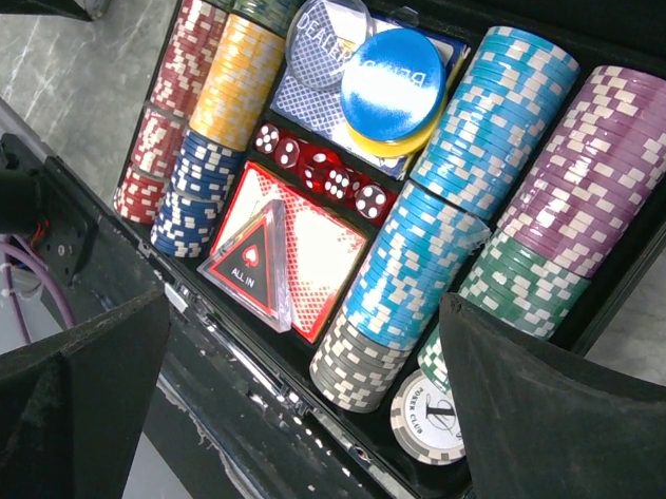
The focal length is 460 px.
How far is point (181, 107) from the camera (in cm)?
28.1
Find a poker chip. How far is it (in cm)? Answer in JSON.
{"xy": [424, 422], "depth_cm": 20.2}
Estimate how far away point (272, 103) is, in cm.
25.7
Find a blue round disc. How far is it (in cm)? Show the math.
Location: (394, 77)
Edges: (393, 30), (393, 140)
Apparent size = 140 - 30 = 110 px
Real size: about 4.9 cm
Distance = focal length * real size / apparent size = 460 * 4.9 / 110 = 20.5 cm
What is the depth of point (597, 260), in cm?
16.3
